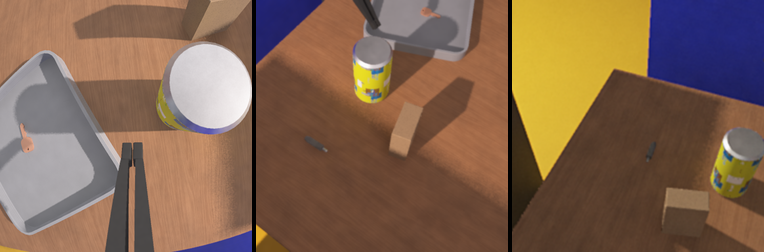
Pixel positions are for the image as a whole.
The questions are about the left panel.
how far is the key off the gripper centerline, left or right? Give it in cm.
Answer:
Left 16.7 centimeters.
Depth of the box from the viewer? Give it in cm.
Answer:
17.4 centimeters.
I'd like the distance from the camera to the key. Give it in cm.
Answer:
22.8 centimeters.
